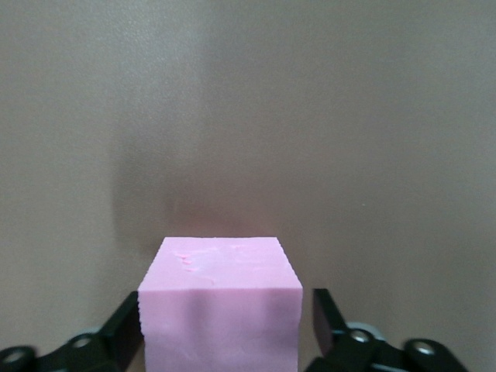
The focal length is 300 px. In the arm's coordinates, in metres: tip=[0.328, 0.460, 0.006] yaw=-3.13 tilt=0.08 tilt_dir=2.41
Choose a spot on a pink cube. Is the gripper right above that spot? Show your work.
Pink cube: at (221, 310)
Going straight down, the gripper lands at: (230, 296)
Error right in the picture: about -0.003 m
Error up in the picture: about 0.020 m, after correcting for the viewing angle (in raw pixels, the point is below the landing spot)
Picture right, in the arm's axes = (cos(yaw), sin(yaw)) = (cos(-3.13), sin(-3.13)) = (-1.000, -0.012)
Picture up, in the arm's axes = (-sin(yaw), cos(yaw)) = (0.012, -1.000)
Move = error right * picture right + error up * picture up = -0.003 * (-1.000, -0.012) + 0.020 * (0.012, -1.000) = (0.003, -0.020) m
Target = tip + move = (0.328, 0.460) + (0.003, -0.020) = (0.331, 0.440) m
Distance to move = sqrt(0.003^2 + (-0.020)^2) = 0.02022 m
Lined up (within 0.02 m)? 0.02022 >= 0.02, so no
